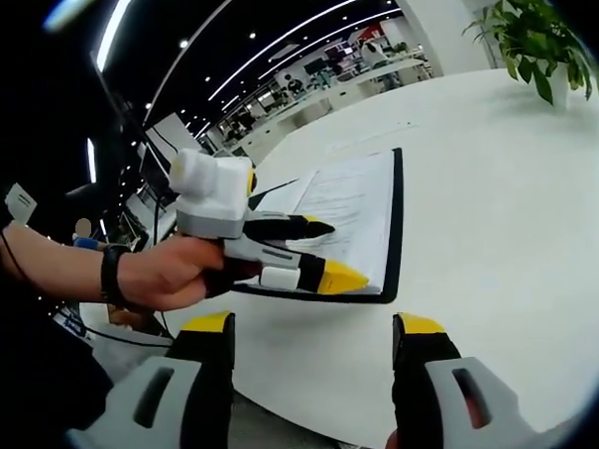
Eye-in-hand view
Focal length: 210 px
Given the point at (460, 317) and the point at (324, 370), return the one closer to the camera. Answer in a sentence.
Of the point at (324, 370) and the point at (460, 317), the one nearer the lens is the point at (460, 317).
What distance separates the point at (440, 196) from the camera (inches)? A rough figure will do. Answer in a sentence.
Seen from the camera, the point at (440, 196) lies at a depth of 9 in.
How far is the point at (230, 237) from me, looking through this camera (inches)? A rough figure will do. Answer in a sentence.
The camera is separated from the point at (230, 237) by 7 in.
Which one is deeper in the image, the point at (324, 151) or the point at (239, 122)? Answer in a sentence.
Ranking the point at (239, 122) and the point at (324, 151) by depth, the farther comes out as the point at (239, 122).
